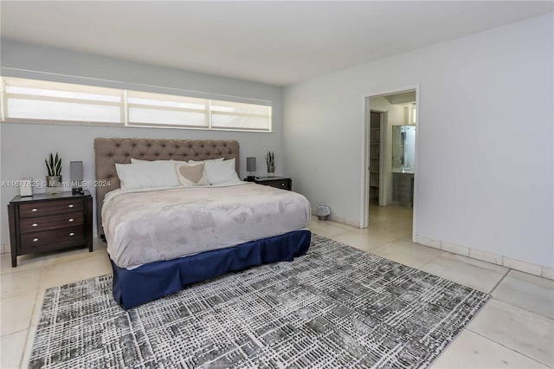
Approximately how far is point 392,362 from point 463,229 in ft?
7.73

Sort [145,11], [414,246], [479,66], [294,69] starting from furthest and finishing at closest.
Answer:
1. [294,69]
2. [414,246]
3. [479,66]
4. [145,11]

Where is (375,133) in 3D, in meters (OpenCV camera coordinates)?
(2.30, -1.18, 6.73)

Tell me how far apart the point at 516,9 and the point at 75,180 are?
505cm

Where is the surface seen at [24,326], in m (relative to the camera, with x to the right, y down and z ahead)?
(-1.75, 0.98, 2.00)

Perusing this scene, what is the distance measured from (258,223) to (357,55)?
2665 millimetres

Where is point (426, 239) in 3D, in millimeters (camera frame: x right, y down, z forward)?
(1944, 716, 3744)

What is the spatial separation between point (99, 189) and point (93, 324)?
233 centimetres

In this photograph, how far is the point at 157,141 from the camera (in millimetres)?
4328

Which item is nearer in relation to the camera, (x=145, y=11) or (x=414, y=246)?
(x=145, y=11)

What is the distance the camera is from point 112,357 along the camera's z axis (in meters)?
1.69

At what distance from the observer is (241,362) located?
165 centimetres

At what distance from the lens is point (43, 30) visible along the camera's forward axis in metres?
3.05

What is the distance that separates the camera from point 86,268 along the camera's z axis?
3.02m

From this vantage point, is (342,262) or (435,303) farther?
(342,262)

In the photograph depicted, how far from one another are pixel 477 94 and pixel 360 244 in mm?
2182

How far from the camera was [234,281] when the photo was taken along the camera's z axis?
2.70 meters

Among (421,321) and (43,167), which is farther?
(43,167)

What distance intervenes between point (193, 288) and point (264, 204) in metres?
1.02

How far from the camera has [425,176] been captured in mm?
3689

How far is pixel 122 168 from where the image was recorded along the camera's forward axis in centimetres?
381

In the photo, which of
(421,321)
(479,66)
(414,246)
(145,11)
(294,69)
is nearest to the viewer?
(421,321)

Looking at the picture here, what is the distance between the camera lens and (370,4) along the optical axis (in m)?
2.52
